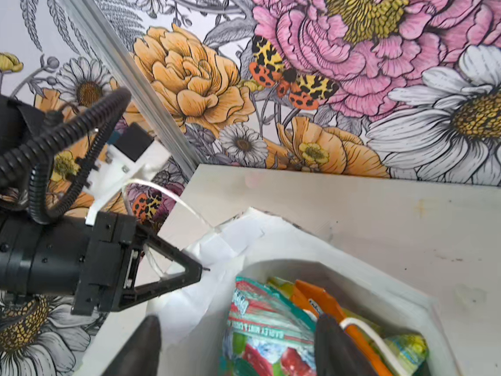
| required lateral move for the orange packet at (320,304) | Right. |
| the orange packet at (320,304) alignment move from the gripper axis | 0.079 m to the right / 0.159 m down. |
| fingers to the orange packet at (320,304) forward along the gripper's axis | 0.136 m. |
